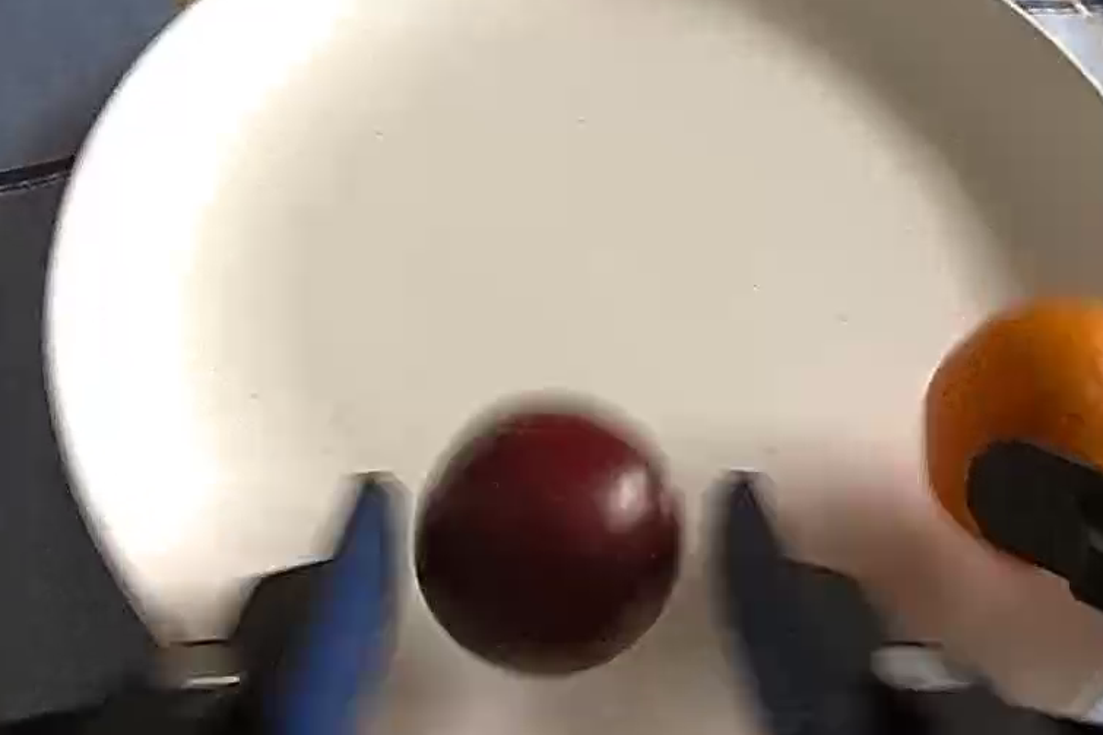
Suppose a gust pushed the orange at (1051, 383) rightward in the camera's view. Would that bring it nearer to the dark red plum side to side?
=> No
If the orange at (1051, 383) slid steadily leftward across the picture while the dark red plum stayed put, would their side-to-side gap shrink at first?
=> Yes
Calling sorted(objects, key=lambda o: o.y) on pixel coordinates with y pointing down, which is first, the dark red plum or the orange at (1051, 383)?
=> The orange
